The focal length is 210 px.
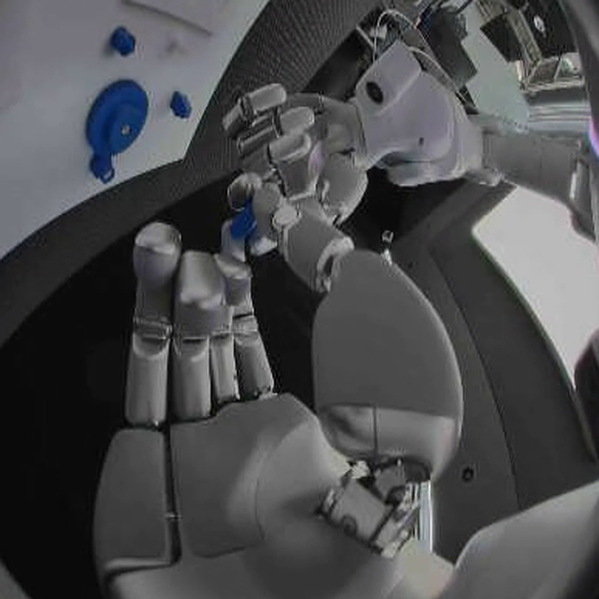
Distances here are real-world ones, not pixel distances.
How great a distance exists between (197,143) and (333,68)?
3.949 feet

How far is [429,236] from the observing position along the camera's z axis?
8.030 ft

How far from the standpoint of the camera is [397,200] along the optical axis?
2842mm

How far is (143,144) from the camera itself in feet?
0.532

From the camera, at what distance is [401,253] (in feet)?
9.276

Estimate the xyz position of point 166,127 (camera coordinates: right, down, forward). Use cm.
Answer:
(-15.4, -16.2, 17.8)

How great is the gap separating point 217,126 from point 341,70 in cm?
115.3

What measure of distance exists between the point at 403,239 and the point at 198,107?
325.1cm

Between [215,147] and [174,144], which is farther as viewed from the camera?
[215,147]

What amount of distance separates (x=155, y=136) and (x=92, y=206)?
9.9 centimetres

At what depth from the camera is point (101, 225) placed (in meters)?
0.182

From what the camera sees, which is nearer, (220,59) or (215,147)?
(220,59)

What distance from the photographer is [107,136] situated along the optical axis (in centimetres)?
9.7

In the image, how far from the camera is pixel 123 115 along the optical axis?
96 mm

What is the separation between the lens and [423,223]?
263.8 centimetres

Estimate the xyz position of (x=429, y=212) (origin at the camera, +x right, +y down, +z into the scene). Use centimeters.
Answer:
(189.2, -94.5, 259.4)

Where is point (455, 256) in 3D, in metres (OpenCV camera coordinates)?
(1.755, -0.343, 1.966)

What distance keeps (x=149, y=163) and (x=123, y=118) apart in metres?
0.113

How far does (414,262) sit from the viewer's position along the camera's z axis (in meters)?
2.543

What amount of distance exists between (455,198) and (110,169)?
126.98 inches
